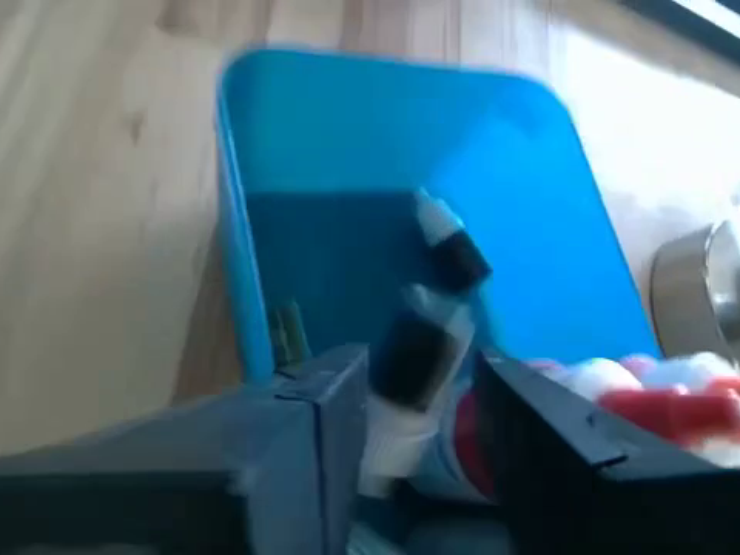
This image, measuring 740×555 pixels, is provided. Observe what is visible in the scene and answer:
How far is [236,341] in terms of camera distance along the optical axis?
175 millimetres

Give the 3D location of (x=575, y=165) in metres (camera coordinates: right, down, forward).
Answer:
(0.072, -0.039, 0.174)

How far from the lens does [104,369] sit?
0.157 meters

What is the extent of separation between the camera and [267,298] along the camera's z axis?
18.4cm

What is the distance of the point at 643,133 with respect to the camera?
315mm

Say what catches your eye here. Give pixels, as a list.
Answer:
- dark bottle (412, 358)

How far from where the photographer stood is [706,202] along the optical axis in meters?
0.316

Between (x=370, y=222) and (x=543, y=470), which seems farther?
(x=370, y=222)

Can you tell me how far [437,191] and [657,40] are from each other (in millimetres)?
267

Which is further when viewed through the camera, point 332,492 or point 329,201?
point 329,201

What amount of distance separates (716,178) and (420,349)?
309mm

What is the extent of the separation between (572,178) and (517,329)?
67 mm

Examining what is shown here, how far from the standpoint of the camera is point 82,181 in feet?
0.572

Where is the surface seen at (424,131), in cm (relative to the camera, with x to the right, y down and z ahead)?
(2.1, -5.7, 19.6)

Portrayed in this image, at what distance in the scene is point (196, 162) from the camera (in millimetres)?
193

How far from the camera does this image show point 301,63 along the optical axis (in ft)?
0.488

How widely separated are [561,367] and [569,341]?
0.076 metres

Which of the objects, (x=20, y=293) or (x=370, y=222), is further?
(x=370, y=222)
